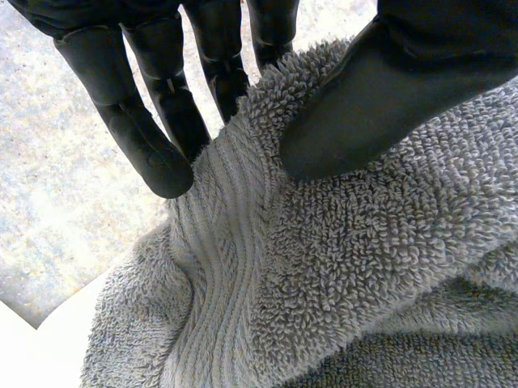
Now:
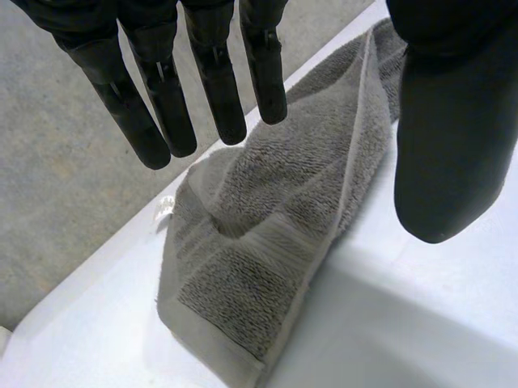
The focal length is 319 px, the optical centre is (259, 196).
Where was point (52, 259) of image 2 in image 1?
[82, 260]
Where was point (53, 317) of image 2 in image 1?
[80, 323]
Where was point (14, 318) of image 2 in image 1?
[38, 314]
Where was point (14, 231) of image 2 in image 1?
[51, 229]
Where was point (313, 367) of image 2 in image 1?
out of view
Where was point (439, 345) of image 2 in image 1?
out of view
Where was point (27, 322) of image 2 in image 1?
[51, 322]
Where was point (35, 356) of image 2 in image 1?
[62, 366]
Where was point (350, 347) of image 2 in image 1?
out of view
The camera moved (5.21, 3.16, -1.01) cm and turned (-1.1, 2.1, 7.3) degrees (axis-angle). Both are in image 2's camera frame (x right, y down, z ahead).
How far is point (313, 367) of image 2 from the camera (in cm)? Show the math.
Match in image 1: out of view, so can't triangulate
Estimated depth ≈ 16.8 cm
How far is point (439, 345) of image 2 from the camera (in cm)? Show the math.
Match in image 1: out of view, so can't triangulate
Estimated depth ≈ 14.2 cm
